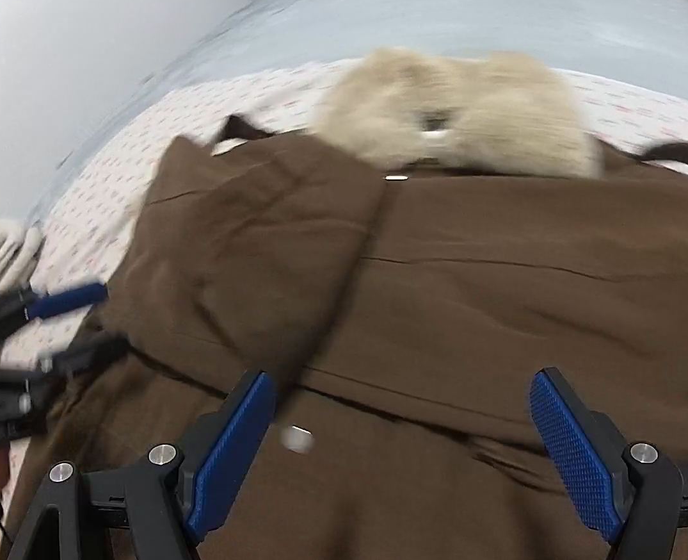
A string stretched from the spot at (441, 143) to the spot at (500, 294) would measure 0.13 meters.
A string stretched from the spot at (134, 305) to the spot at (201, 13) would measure 1.76 meters.
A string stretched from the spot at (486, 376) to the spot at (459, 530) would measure 0.08 meters.
